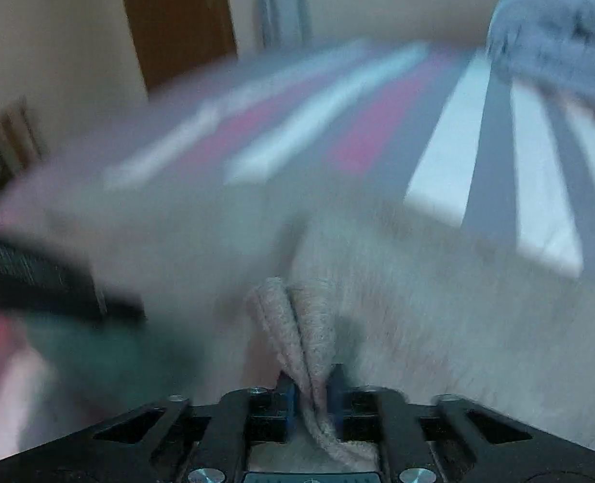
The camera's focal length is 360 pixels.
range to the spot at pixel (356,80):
63.5 centimeters.
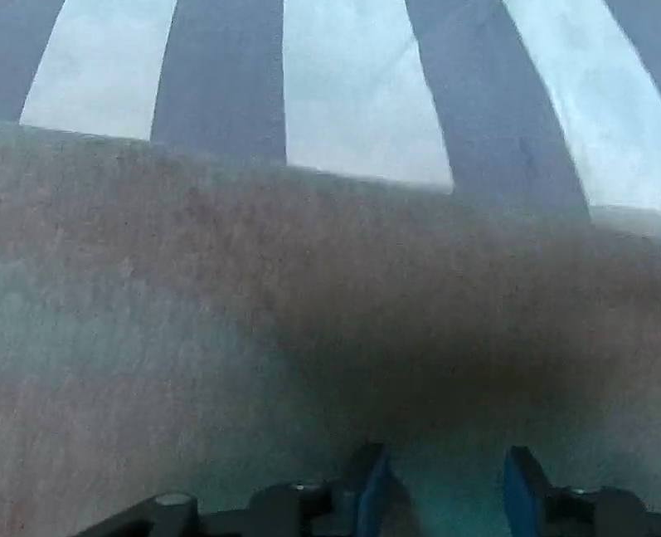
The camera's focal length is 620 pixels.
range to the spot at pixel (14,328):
16.1 centimeters.
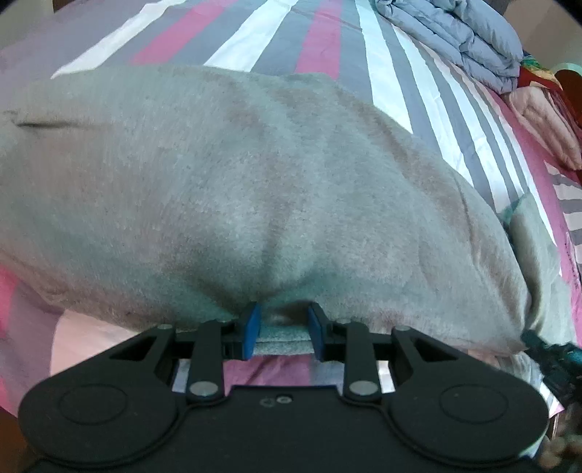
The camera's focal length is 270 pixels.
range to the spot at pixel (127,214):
13.8 centimeters.
